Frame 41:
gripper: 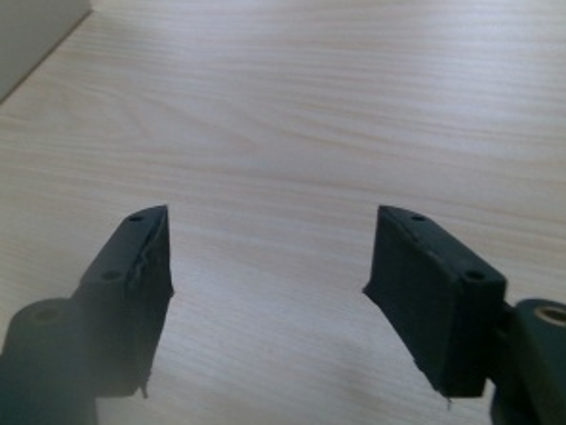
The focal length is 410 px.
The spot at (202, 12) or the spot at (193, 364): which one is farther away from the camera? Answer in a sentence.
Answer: The spot at (202, 12) is further.
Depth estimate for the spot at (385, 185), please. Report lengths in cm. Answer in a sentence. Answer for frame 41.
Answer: That's 18.0 cm.
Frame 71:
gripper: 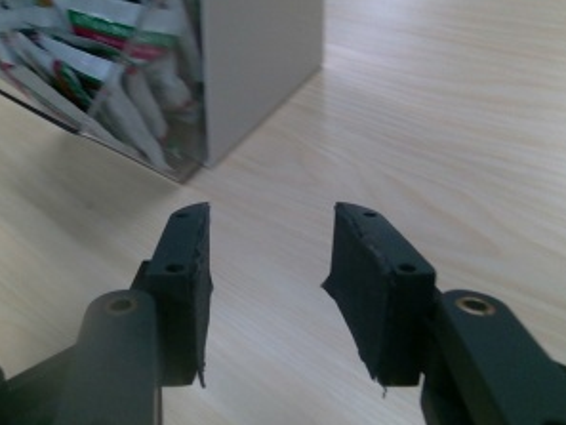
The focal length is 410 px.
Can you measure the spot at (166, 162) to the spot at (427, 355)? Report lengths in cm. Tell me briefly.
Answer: Approximately 18.6 cm.
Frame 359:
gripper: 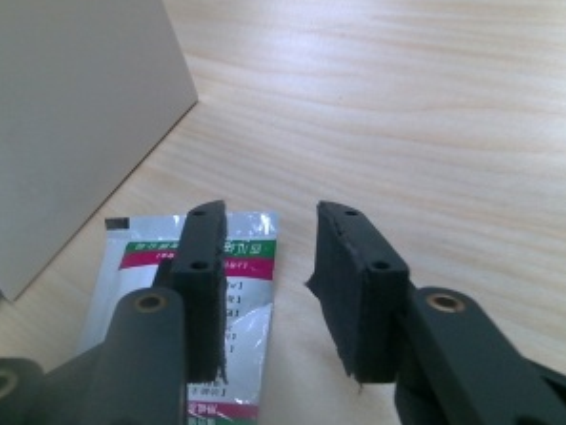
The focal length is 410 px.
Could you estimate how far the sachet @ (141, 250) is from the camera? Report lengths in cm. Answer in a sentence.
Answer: The camera is 15.1 cm from the sachet @ (141, 250).
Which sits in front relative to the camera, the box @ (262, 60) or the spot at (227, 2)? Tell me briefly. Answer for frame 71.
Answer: Going with the spot at (227, 2).
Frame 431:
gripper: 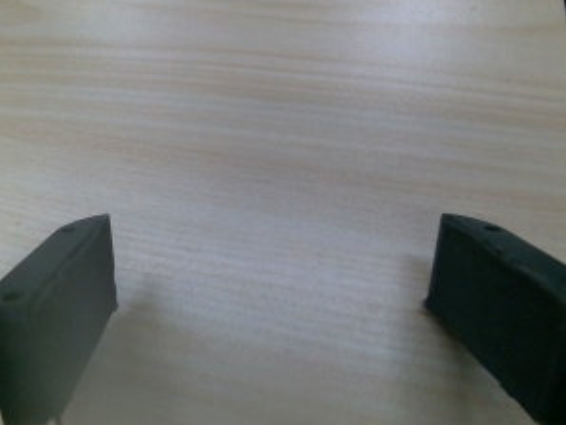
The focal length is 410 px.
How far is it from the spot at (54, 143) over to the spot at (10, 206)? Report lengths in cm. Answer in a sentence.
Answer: The distance is about 2.5 cm.
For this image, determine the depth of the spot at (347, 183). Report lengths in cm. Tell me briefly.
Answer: Around 12.6 cm.
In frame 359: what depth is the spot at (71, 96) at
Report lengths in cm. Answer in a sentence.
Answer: I'd say 14.3 cm.
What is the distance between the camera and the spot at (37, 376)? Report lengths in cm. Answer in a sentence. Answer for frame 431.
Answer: Its depth is about 5.9 cm.
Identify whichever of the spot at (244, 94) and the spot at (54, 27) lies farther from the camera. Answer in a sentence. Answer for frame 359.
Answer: The spot at (244, 94) is further away.
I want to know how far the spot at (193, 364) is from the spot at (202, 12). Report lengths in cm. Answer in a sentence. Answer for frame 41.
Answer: My estimate is 21.8 cm.
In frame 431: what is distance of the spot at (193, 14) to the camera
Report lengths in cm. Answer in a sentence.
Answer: I'd estimate 15.5 cm.
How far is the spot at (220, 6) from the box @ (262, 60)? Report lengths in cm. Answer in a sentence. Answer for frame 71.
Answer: It comes to 5.0 cm.
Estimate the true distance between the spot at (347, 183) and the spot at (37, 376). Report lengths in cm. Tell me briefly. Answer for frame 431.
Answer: 9.3 cm
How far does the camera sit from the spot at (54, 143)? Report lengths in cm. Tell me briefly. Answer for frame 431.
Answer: About 12.8 cm.
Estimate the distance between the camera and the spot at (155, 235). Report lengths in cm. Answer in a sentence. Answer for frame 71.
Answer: The camera is 22.6 cm from the spot at (155, 235).
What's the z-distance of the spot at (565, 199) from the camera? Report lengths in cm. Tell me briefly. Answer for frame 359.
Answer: 14.7 cm, roughly.
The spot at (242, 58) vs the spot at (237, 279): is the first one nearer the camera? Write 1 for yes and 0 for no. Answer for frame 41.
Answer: 0
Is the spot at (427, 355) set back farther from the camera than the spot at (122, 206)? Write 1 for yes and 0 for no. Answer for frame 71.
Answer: 0
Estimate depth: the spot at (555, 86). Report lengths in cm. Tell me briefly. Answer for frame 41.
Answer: Around 20.8 cm.
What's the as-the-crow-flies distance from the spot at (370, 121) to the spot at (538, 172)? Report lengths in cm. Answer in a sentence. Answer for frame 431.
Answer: It comes to 5.0 cm.
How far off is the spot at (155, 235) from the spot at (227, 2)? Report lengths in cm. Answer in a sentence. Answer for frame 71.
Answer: I get 12.8 cm.
